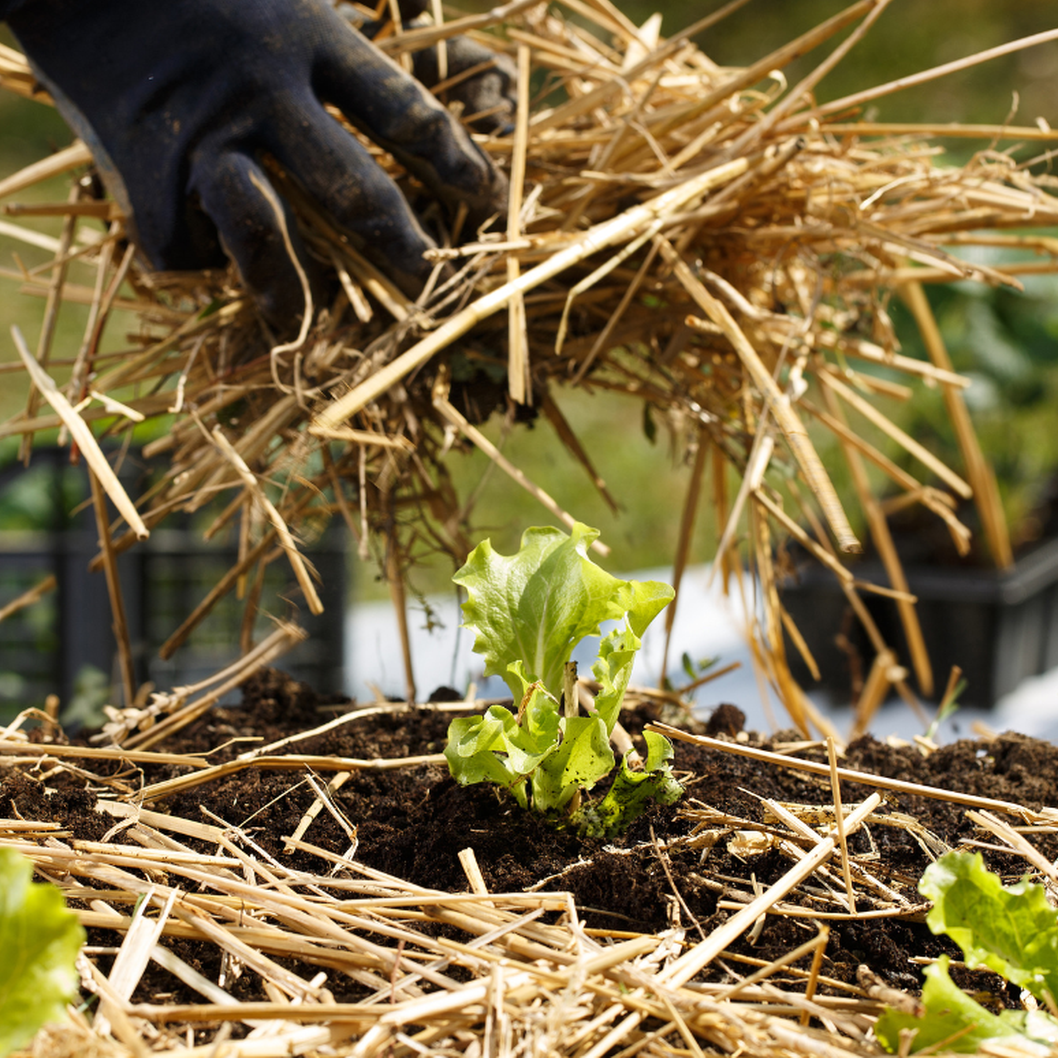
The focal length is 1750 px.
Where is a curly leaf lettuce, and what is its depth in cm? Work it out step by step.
Pixel: (540, 647)
Edge pixels: (536, 528), (578, 831)
Size in the image = sqrt((578 - 536)^2 + (831 - 528)^2) = 306 px
Physical size ≈ 10.8 cm
Distance = focal length * physical size / size in the image = 1750 * 10.8 / 306 = 61.8 cm
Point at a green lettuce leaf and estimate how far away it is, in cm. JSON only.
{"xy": [1029, 943], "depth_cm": 52.3}
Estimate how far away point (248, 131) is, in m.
0.734
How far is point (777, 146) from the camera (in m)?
0.750
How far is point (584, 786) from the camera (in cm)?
61.7
